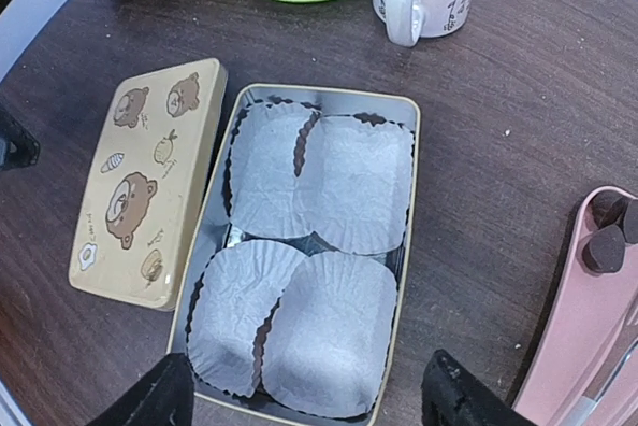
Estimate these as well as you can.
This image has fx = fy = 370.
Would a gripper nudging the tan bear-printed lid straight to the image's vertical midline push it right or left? right
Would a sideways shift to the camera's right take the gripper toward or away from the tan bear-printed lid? away from
